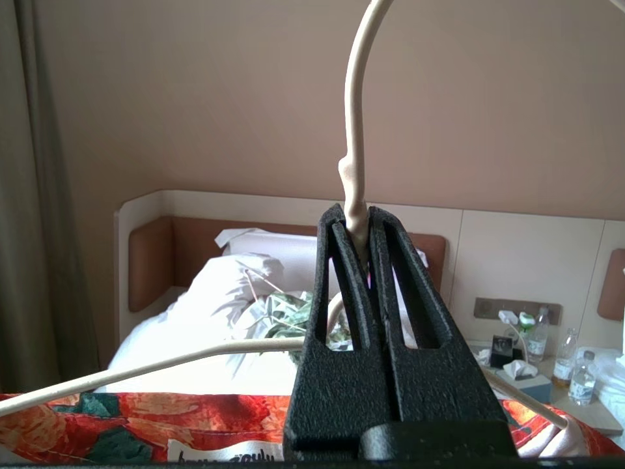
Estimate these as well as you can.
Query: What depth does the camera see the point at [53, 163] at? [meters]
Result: 1.805 meters
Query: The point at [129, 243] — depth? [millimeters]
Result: 1460 millimeters
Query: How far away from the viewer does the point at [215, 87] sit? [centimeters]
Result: 160.3 centimeters
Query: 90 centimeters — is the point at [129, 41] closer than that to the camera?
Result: nope
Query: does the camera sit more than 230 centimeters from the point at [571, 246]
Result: nope
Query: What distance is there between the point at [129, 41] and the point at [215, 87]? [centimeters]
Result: 36.7 centimeters
